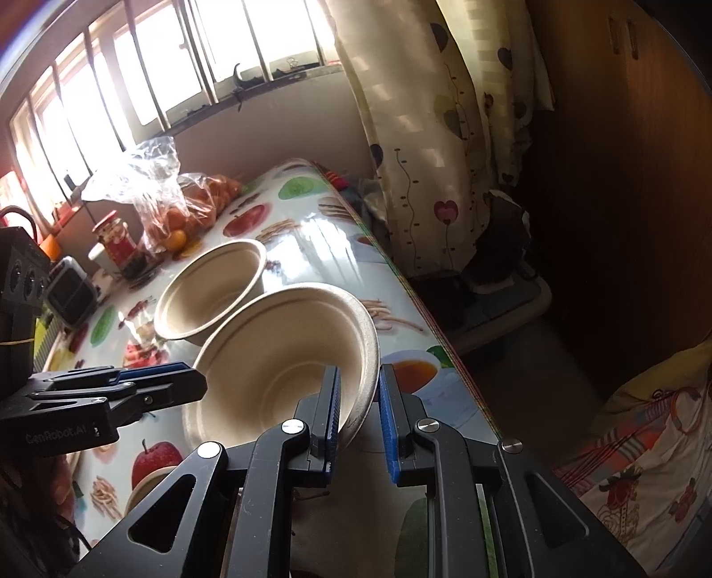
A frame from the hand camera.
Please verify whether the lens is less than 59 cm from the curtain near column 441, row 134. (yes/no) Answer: Yes
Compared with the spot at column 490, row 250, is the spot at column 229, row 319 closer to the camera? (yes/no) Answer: Yes
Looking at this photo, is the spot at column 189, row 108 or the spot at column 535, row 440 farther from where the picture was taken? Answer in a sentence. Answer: Of the spot at column 189, row 108 and the spot at column 535, row 440, the more distant from the viewpoint is the spot at column 535, row 440.
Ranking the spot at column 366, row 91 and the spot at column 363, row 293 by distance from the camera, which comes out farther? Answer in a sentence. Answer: Out of the spot at column 366, row 91 and the spot at column 363, row 293, the one further from the camera is the spot at column 366, row 91.
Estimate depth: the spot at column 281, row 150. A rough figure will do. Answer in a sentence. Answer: The camera's distance to the spot at column 281, row 150 comes out to 58 cm.
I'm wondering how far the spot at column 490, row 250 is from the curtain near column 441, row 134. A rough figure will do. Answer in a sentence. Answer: The real-world distance between the curtain near column 441, row 134 and the spot at column 490, row 250 is approximately 28 cm.
